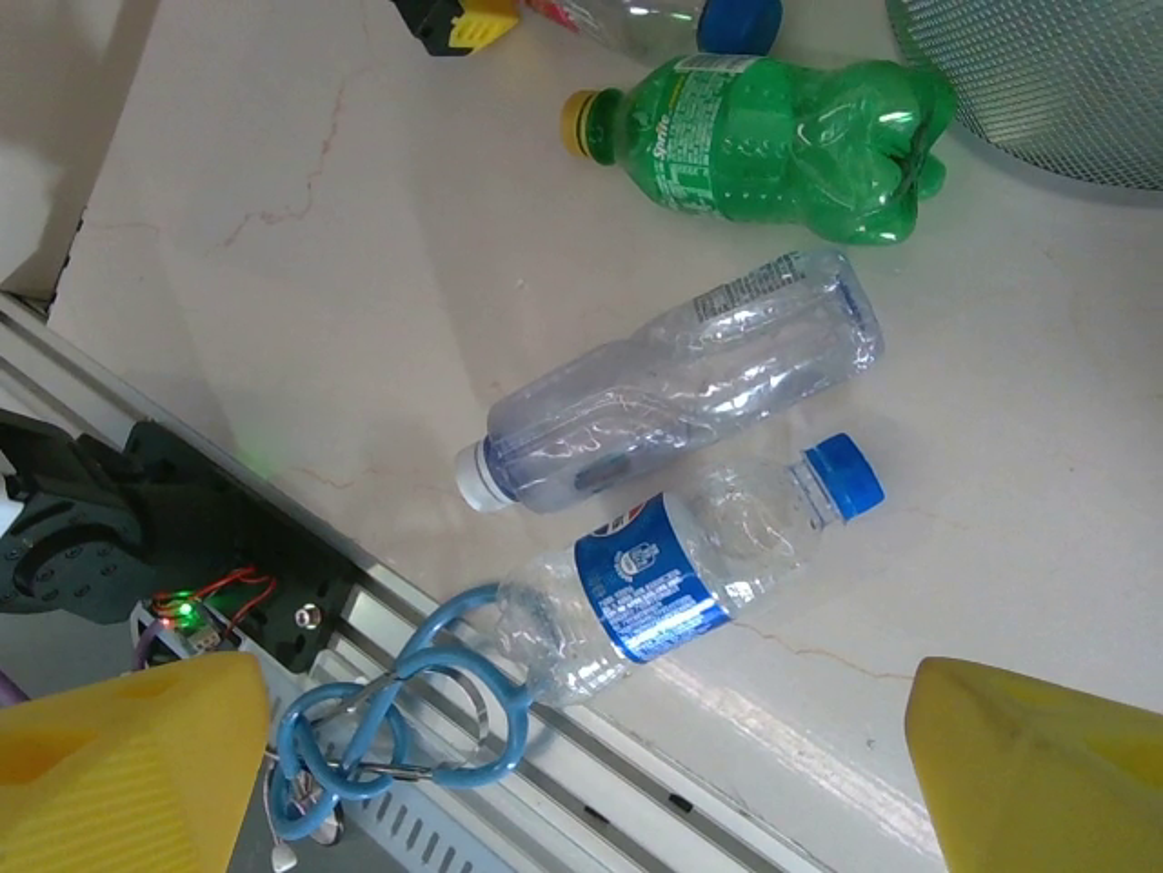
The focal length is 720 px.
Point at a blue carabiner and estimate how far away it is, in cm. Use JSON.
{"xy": [297, 819], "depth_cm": 35.8}
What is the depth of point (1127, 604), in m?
0.25
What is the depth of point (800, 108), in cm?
24.6
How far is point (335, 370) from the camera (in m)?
0.40
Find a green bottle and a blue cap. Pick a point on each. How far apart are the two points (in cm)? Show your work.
Green bottle: at (733, 137), depth ≈ 25.7 cm
Blue cap: at (845, 473), depth ≈ 25.5 cm
Difference in the image plane ≈ 12.8 cm
Depth difference = 25.7 − 25.5 = 0.2 cm
Distance = √(difference in the image plane² + depth difference²) = √(12.8² + 0.2²) = 12.8 cm
